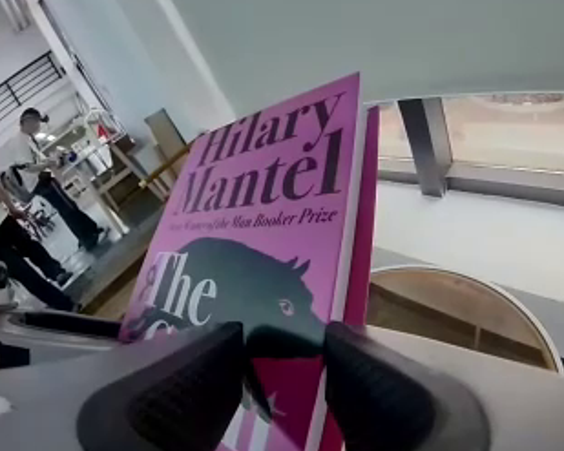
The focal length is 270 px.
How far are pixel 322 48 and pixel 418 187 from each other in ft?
1.902

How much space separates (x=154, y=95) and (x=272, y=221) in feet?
5.512

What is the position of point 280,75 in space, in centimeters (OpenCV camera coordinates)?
(-0.7, -53.5, 89.4)

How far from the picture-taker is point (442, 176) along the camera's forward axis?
789 mm

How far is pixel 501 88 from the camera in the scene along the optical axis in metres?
0.438

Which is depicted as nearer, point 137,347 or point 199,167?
point 137,347

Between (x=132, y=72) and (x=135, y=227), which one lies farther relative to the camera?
(x=135, y=227)

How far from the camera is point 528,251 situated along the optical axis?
1.823 feet

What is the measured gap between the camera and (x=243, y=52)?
928 mm

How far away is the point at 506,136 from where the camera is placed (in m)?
0.648

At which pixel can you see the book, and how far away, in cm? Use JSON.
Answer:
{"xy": [256, 223], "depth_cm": 13.3}

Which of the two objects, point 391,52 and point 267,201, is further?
point 391,52

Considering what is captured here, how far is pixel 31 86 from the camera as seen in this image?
12.373 feet

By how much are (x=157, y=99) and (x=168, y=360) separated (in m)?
1.714

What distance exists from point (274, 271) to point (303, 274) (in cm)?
1.4

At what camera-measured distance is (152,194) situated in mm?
3115

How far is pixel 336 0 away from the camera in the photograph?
535 mm

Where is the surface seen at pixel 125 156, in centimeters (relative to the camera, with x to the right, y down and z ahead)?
(-155.8, -65.2, 244.4)
